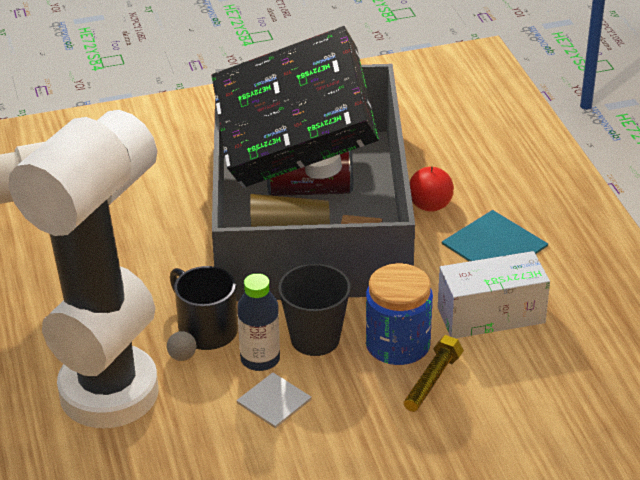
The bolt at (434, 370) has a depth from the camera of 1.88 m.
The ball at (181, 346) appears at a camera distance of 1.91 m.
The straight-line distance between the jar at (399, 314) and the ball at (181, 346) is 0.28 m.
